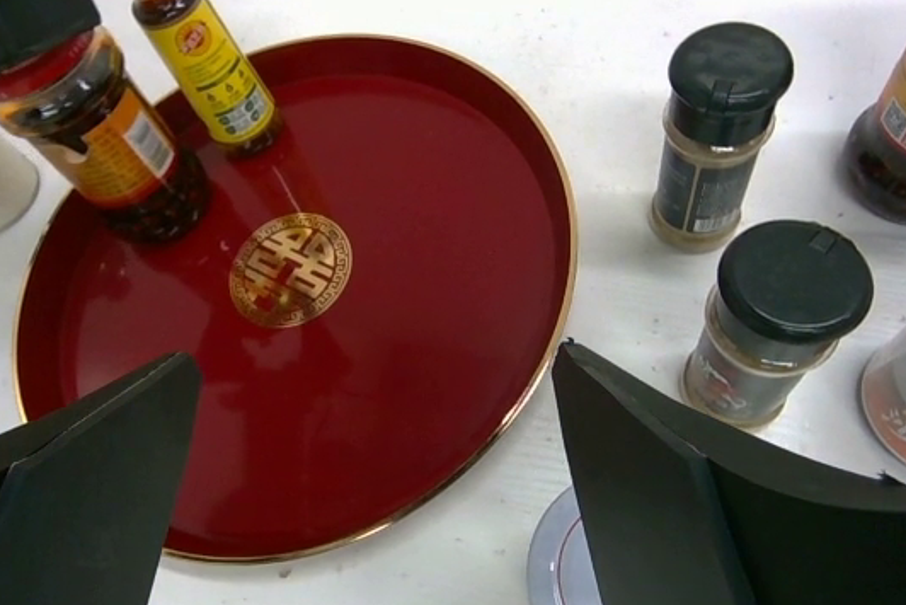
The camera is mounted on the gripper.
Q: how far ahead of the gripper tips is the round tray located at 411,210 along its axis
In centimeters, please. Number only.
A: 17.8
Q: Robot, is the slim bottle located at 220,84 under 57 cm from your finger tips?
A: yes
Q: Which way to the black-capped jar located at 731,70 from the tool tip, left or right?
A: right
Q: How far do I need to slide sideways to line up with the round tray located at 411,210, in centimeters? Number only. Positive means left.
A: -1.4
